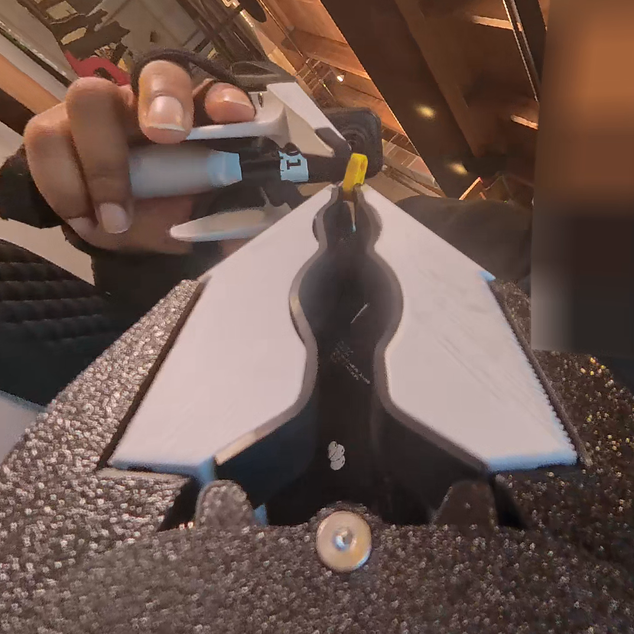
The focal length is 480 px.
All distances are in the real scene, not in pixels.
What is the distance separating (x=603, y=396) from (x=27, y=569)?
78 millimetres

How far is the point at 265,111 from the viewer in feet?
0.59

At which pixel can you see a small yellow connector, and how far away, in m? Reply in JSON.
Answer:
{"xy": [353, 168], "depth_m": 0.137}

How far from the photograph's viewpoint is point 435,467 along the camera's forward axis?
0.07 meters

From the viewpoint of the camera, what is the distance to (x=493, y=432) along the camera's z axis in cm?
6.9

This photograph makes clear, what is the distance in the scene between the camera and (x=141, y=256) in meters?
0.30

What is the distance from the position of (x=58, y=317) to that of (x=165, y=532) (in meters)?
0.27

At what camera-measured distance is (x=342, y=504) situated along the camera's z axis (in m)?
0.29

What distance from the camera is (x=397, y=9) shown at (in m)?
3.93

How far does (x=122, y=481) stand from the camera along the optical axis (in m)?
0.07

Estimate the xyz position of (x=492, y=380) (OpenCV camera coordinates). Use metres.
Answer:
(0.028, 0.009, 0.076)

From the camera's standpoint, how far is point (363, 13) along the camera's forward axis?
401.0 centimetres

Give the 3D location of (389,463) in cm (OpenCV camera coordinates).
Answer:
(1.3, 2.3, 8.2)
